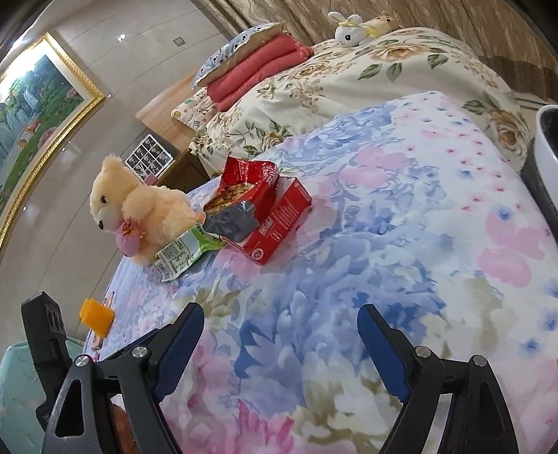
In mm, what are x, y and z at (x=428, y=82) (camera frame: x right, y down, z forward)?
(363, -366, 380)

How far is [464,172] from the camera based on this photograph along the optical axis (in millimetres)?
137

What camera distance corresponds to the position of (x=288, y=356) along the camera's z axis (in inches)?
5.17

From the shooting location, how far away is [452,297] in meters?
0.097

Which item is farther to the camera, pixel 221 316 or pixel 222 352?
pixel 221 316

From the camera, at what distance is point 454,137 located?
6.44 inches

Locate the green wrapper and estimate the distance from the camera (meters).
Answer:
(186, 249), 0.277 meters

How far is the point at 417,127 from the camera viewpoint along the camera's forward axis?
8.00 inches

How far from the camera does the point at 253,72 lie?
0.942 metres

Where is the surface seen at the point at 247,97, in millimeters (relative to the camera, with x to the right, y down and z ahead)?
(-141, -589, 897)

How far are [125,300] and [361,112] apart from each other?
21.47 inches

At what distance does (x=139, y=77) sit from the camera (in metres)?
1.141

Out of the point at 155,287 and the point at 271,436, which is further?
the point at 155,287

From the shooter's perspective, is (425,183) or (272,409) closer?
(272,409)

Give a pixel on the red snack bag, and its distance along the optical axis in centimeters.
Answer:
(245, 190), 18.7 centimeters

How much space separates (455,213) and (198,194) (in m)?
0.443

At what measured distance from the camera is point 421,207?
0.146 m

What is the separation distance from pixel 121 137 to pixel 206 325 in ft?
5.074

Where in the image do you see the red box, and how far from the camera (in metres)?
[277,223], 0.206 metres

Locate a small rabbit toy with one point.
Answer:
[351,25]

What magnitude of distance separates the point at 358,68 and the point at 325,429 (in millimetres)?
731
